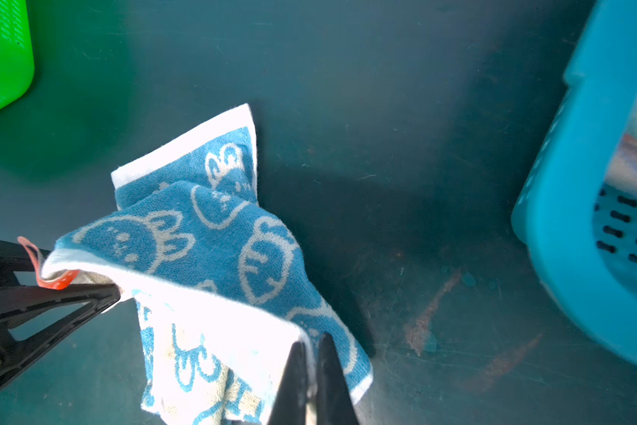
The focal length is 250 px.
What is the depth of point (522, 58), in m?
0.17
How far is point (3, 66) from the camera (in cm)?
25.6
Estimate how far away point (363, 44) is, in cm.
19.3
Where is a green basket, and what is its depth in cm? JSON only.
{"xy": [2, 57], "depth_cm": 25.2}
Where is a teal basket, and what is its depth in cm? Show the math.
Pixel: (588, 230)
Edges: (585, 27), (585, 331)
Size in pixels = 331 - 27 = 304 px
Physical size: about 8.7 cm
Depth = focal length * physical size / size in pixels = 250 * 8.7 / 304 = 7.2 cm
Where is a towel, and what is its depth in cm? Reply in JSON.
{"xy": [196, 252], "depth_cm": 15.9}
